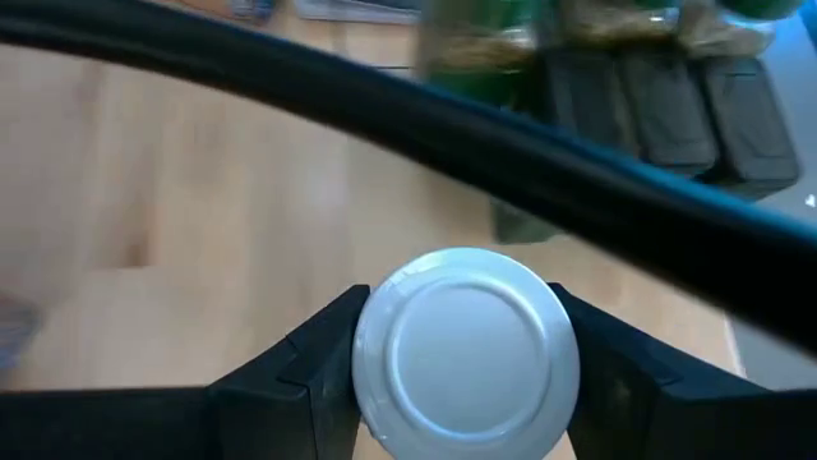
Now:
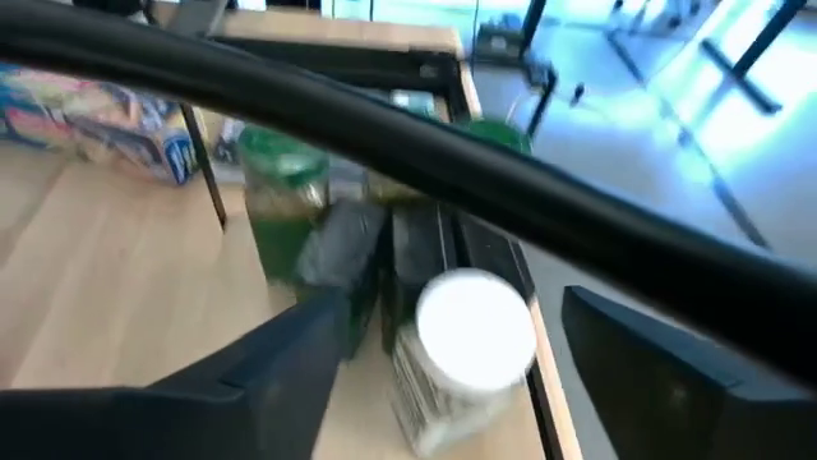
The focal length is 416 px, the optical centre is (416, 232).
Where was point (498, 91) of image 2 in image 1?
out of view
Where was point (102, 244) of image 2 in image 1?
[195, 101]
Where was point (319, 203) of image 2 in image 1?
[533, 50]
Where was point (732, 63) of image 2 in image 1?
out of view
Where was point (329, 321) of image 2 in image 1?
on the gripper
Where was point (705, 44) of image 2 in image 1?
out of view
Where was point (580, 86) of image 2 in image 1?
out of view
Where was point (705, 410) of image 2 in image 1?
on the gripper
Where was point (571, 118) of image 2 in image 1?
out of view
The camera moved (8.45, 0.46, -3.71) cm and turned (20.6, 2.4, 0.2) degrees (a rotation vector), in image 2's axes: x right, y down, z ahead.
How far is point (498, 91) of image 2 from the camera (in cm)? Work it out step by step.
Match in image 1: out of view, so can't triangulate
Depth ≈ 200.2 cm
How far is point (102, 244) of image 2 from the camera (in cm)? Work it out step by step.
Match in image 1: (195, 101)
Lens distortion: small
With the camera's turn undone = (195, 101) rotated by (-20.6, -2.4, -0.2) degrees = (183, 254)
Parallax in x = 183 − 102 = 81 px
Pixels from centre = 183 − 416 = -233 px
Depth = (focal length × move right − pixels from centre × move ahead) ÷ parallax = (416 × 8.45 − (-233) × (-3.71)) ÷ 81 = (3515.2 − 864.43) ÷ 81 = 2650.77 ÷ 81 = 32.7 cm
